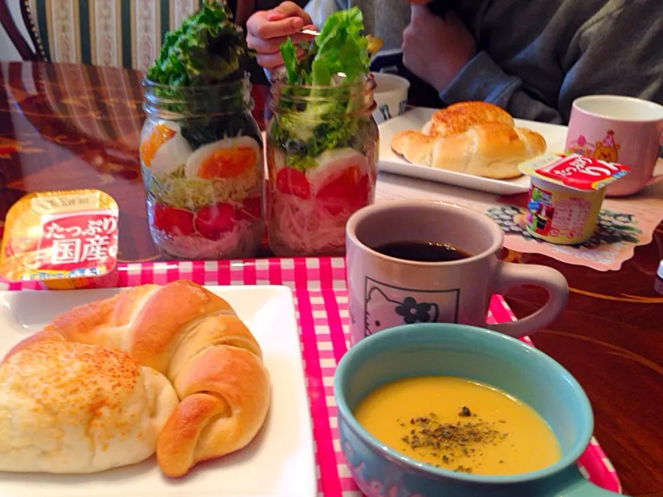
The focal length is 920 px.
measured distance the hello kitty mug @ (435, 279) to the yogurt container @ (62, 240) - 27.0 centimetres.
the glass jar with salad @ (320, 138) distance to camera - 59.9 centimetres.
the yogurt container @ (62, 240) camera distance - 63.2 centimetres.
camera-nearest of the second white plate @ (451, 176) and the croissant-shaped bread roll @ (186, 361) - The croissant-shaped bread roll.
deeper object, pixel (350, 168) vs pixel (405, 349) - Pixel (350, 168).
